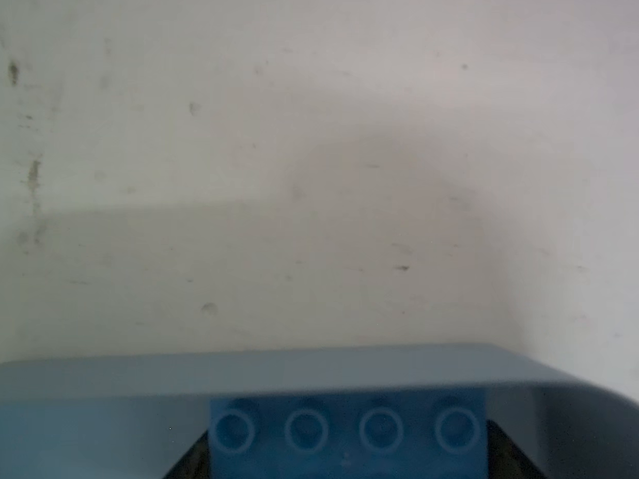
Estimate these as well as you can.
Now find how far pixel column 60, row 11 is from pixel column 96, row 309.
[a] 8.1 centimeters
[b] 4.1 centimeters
[a]
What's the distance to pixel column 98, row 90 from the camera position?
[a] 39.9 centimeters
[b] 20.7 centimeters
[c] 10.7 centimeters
[c]
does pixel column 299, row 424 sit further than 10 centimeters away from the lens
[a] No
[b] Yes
[a]
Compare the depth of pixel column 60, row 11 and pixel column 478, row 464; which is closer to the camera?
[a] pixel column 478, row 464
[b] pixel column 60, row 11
[a]
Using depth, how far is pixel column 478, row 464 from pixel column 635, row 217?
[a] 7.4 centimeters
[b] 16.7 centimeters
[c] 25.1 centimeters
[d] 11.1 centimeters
[a]
